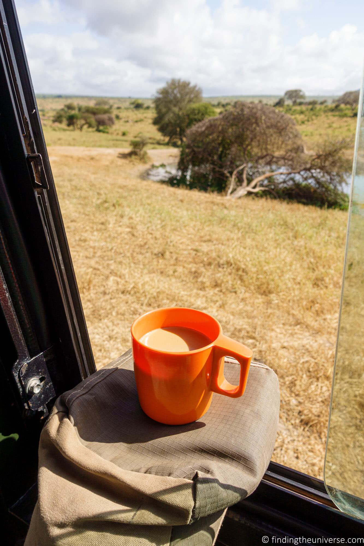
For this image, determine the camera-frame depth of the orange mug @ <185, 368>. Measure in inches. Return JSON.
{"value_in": 13.5}

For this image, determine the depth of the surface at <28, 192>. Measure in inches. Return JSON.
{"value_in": 14.4}

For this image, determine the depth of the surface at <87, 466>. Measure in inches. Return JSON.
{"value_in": 13.1}

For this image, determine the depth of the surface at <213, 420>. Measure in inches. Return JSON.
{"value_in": 14.0}

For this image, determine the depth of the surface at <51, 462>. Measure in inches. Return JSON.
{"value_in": 13.4}

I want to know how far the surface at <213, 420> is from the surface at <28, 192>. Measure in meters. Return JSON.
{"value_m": 0.274}

